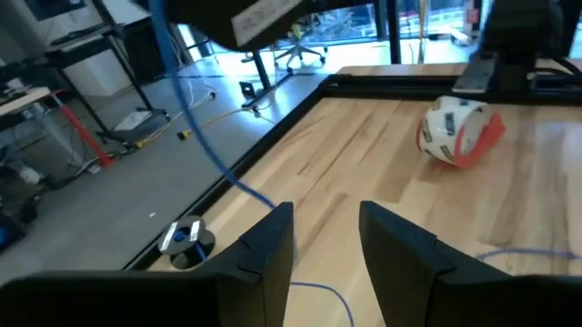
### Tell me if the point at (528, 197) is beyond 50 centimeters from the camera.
No

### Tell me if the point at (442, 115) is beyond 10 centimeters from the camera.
Yes

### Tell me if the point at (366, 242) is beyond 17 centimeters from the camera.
No

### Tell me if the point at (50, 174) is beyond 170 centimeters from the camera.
Yes

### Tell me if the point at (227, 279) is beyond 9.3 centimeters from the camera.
No

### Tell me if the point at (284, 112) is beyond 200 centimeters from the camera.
Yes

